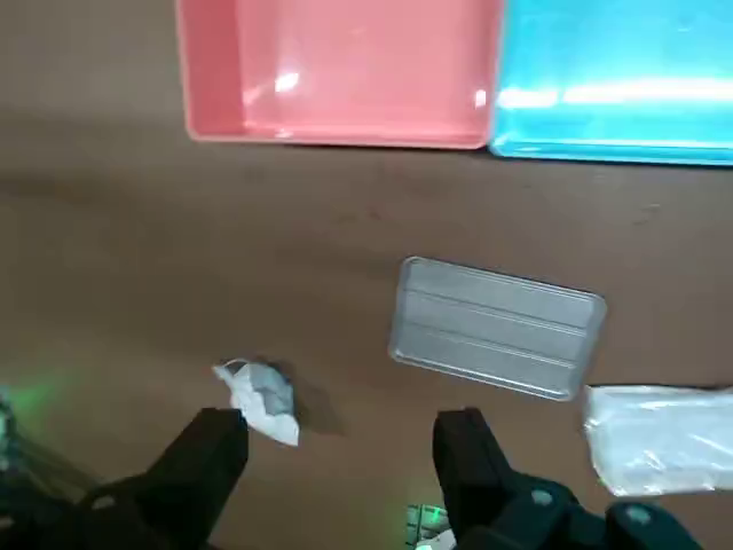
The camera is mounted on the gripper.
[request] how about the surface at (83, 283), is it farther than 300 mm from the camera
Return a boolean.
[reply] true
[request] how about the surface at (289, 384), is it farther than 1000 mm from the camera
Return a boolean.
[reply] false
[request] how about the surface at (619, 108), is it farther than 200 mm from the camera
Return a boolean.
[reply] true
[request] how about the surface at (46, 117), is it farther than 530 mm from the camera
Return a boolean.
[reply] true
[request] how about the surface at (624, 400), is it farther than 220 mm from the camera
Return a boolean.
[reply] true
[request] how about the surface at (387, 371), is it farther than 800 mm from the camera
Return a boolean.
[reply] false
